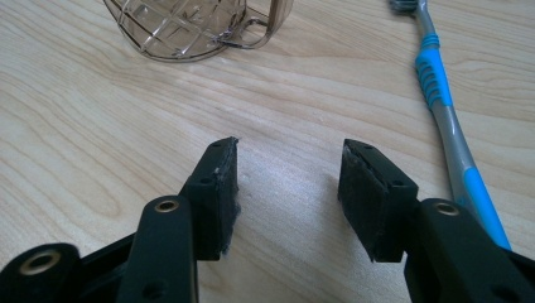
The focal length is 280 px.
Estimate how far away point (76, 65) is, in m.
0.144
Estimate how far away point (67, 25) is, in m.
0.160
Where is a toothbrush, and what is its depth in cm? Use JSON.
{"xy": [471, 195], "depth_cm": 9.7}
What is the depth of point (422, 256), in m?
0.063
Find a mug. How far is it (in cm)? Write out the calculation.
Position in the image: (179, 30)
Opposite edges: (121, 30), (275, 30)
Size in the image = 275 - 121 = 154 px
Real size ≈ 7.5 cm
Distance from the camera = focal length × real size / size in the image = 280 × 7.5 / 154 = 13.6 cm
